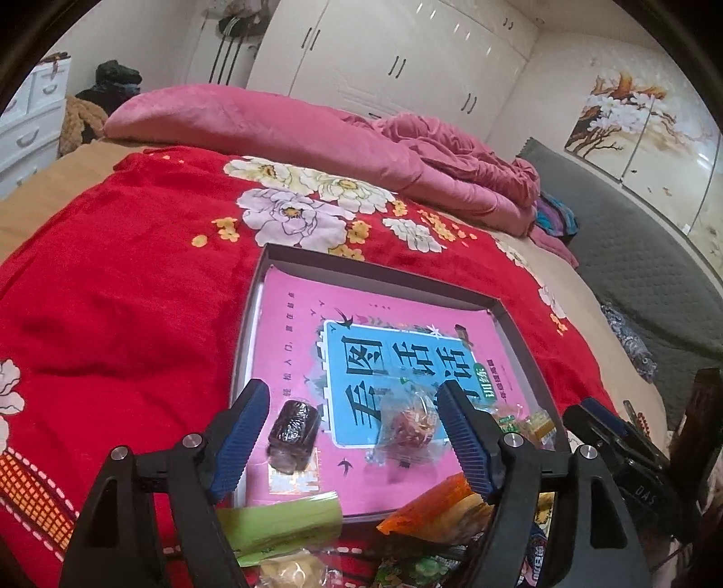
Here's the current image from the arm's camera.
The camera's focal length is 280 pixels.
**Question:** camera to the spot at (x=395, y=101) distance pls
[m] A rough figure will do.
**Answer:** I'd say 1.98 metres.

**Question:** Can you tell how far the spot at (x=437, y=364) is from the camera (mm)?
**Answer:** I'd say 256 millimetres.

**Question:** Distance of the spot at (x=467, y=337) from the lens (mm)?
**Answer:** 304 millimetres, roughly.

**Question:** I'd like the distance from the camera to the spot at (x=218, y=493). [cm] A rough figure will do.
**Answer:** Depth: 6 centimetres.

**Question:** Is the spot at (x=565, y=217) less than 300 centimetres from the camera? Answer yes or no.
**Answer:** yes

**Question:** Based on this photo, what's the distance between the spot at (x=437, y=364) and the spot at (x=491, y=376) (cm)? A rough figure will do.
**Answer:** My estimate is 7 centimetres.

